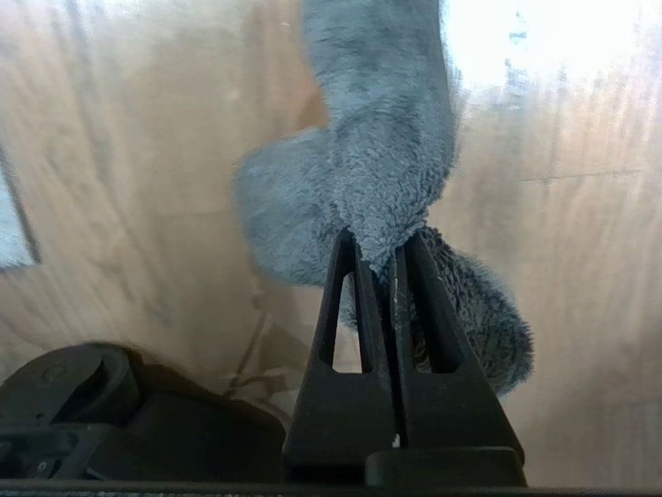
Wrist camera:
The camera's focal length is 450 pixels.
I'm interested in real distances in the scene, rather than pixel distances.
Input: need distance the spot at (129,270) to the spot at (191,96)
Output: 21 cm.
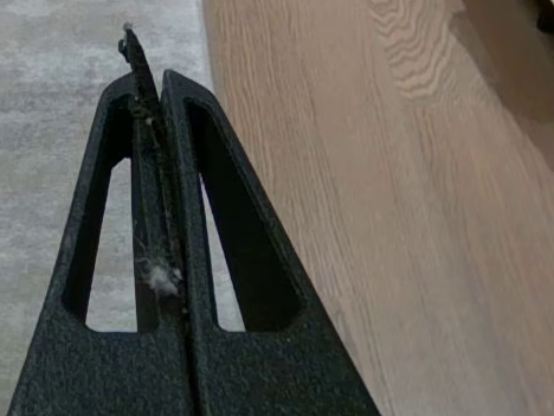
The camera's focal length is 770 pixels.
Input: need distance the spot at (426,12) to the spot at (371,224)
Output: 46 cm.
